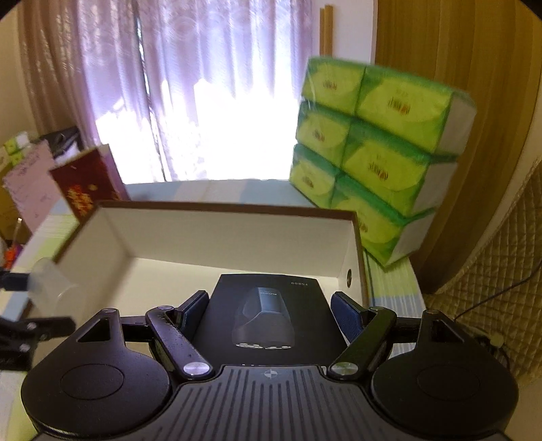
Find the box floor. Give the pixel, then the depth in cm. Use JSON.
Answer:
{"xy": [190, 271], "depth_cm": 35.2}

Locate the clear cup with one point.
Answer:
(51,285)

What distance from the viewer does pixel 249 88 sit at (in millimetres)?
1091

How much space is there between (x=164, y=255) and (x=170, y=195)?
18.4cm

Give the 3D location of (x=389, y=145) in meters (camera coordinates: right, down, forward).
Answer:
(0.147, -0.110, 0.274)

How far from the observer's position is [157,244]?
338mm

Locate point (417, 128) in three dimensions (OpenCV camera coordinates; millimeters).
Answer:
(165, -120, 232)

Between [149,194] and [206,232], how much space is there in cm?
28.2

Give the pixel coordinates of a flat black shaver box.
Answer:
[271, 322]

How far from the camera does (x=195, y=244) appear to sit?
0.33m

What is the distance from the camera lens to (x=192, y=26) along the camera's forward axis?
0.87 m

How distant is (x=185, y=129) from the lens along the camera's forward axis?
1232mm

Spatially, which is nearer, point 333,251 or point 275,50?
point 333,251

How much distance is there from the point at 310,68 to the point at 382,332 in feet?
1.38

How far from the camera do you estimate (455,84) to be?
333 mm

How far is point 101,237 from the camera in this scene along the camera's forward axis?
310mm

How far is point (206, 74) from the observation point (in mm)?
1052

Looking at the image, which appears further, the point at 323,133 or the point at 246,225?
the point at 323,133

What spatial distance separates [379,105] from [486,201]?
555mm

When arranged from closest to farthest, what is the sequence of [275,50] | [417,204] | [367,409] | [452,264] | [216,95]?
[367,409] → [417,204] → [452,264] → [275,50] → [216,95]
